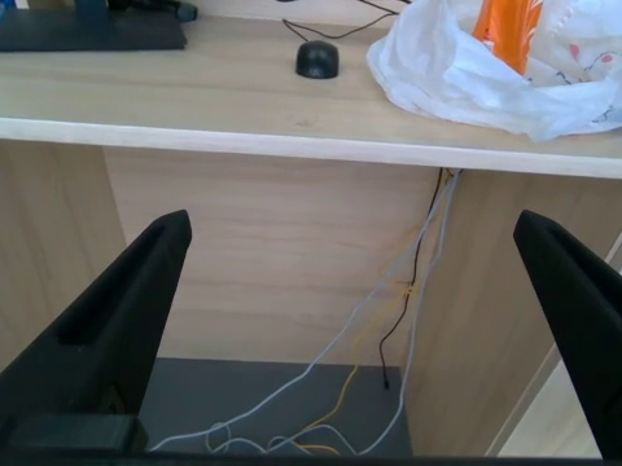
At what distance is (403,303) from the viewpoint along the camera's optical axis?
108.6cm

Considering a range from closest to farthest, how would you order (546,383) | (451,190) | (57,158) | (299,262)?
1. (546,383)
2. (57,158)
3. (451,190)
4. (299,262)

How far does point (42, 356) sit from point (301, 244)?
0.93m

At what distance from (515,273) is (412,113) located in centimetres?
34.4

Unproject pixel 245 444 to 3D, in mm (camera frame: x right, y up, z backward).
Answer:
(-171, -554, -1095)

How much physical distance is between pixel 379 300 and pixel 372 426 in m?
0.35

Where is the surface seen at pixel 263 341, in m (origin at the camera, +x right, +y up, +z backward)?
(-0.139, -0.318, -1.239)

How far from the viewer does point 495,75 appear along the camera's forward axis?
32.4cm

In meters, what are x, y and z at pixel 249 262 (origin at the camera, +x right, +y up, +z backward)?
(-0.152, -0.073, -1.049)

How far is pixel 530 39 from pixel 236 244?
29.08 inches

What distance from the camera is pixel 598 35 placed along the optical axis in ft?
1.66

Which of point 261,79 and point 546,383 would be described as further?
point 546,383

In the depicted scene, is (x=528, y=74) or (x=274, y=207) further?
(x=274, y=207)

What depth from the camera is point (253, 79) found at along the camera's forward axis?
48.0 cm

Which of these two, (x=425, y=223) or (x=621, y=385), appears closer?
(x=621, y=385)

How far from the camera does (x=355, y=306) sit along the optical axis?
1125 mm

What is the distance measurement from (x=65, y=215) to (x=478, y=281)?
29.49 inches

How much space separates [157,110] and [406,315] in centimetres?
87.6

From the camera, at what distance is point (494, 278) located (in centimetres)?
69.4

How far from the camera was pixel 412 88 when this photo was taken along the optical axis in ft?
1.35

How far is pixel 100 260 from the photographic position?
2.923 feet

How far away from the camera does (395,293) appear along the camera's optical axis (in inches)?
42.12

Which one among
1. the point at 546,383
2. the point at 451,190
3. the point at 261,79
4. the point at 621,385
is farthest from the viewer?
the point at 451,190
